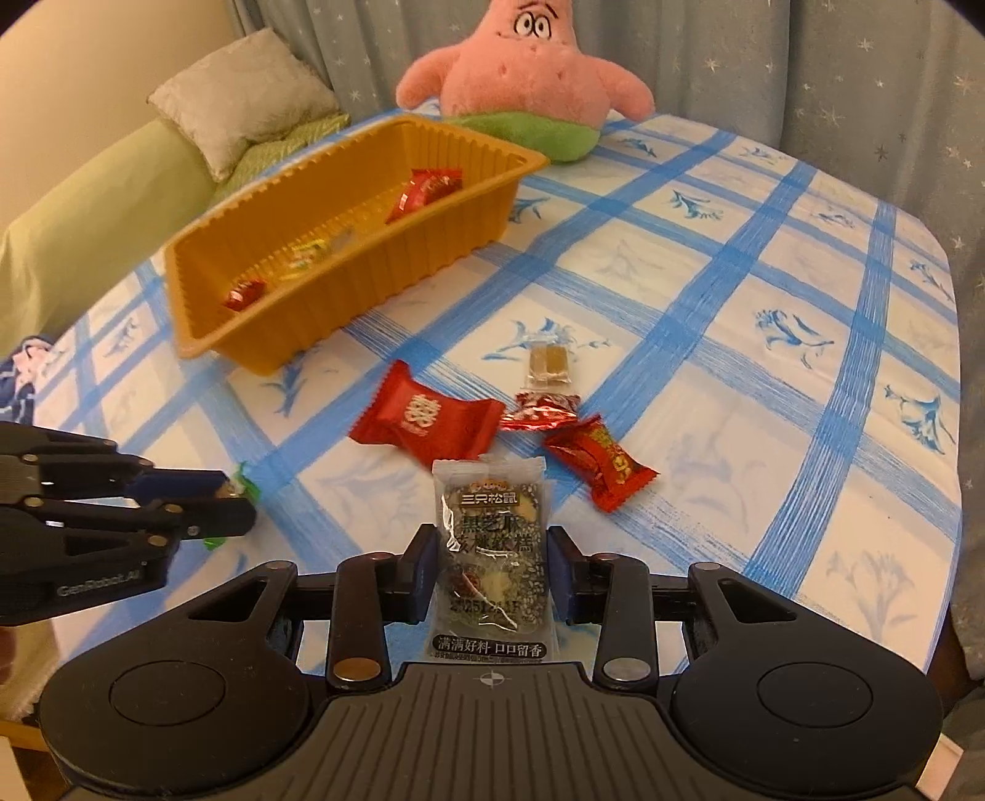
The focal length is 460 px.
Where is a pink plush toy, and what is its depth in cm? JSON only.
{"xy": [524, 68], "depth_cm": 31.0}
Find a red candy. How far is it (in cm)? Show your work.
Location: (598, 469)
Edges: (571, 424), (633, 496)
Size in the image = sqrt((633 - 571)**2 + (496 - 424)**2) = 95 px
Actual size ~ 4.3 cm
Depth = focal length * actual size / size in the image = 460 * 4.3 / 95 = 20.8 cm
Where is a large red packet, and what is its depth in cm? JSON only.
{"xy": [425, 419], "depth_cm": 21.6}
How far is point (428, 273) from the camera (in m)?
0.317
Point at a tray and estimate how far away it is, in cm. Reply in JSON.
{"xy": [394, 259], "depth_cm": 27.8}
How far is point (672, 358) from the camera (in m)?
0.251
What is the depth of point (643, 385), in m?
0.243
